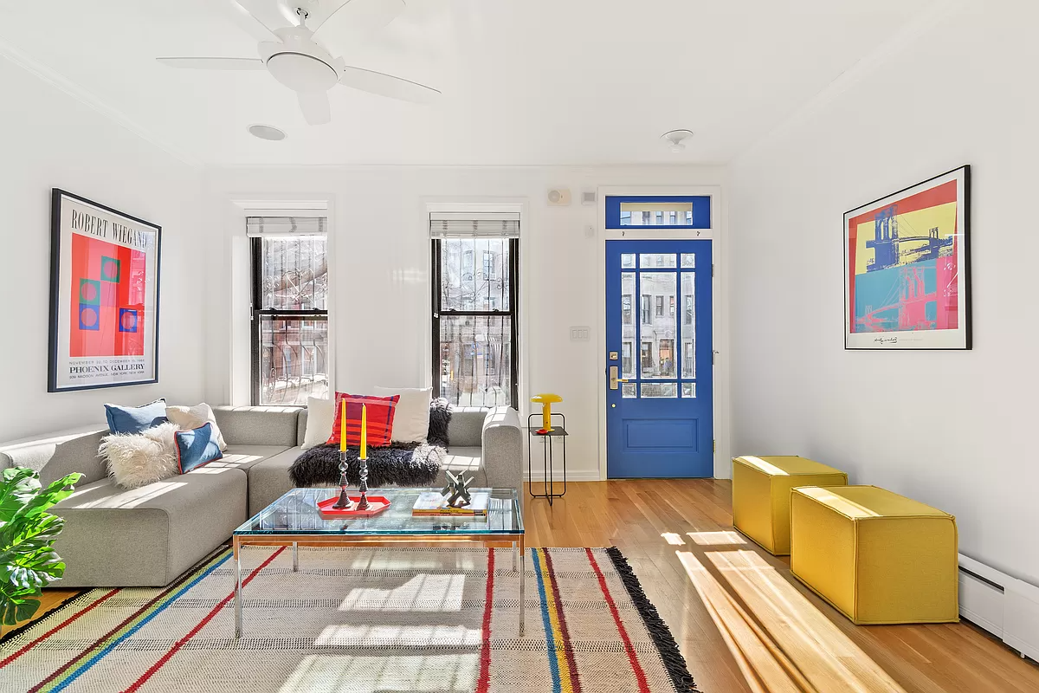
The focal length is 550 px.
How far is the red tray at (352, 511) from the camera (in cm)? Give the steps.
Opposite edges: (318, 509), (390, 505)
Real size ≈ 30.9 cm
Size in pixels = sqrt((390 - 318)^2 + (509 - 505)^2) = 72 px
Depth = focal length * real size / size in pixels = 550 * 30.9 / 72 = 236.0 cm
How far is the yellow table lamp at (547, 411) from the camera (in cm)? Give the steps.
Opposite edges: (546, 393), (546, 433)
Real size ≈ 30.3 cm
Size in pixels = 433 - 393 = 40 px
Depth = focal length * real size / size in pixels = 550 * 30.3 / 40 = 416.6 cm
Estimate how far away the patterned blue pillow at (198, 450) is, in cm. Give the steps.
Opposite edges: (177, 465), (222, 452)
Real size ≈ 27.1 cm
Size in pixels = sqrt((222 - 177)^2 + (465 - 452)^2) = 47 px
Depth = focal length * real size / size in pixels = 550 * 27.1 / 47 = 317.1 cm
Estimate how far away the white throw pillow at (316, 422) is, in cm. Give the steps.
Opposite edges: (313, 396), (306, 449)
Real size ≈ 37.2 cm
Size in pixels = sqrt((313 - 306)^2 + (449 - 396)^2) = 53 px
Depth = focal length * real size / size in pixels = 550 * 37.2 / 53 = 386.0 cm
